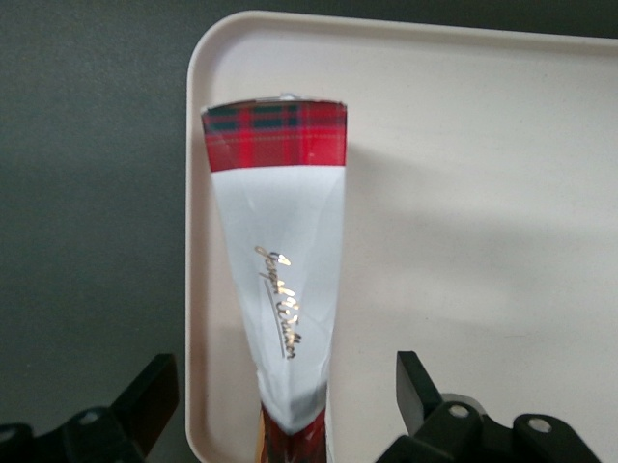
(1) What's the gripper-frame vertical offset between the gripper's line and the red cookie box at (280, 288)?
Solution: 41 mm up
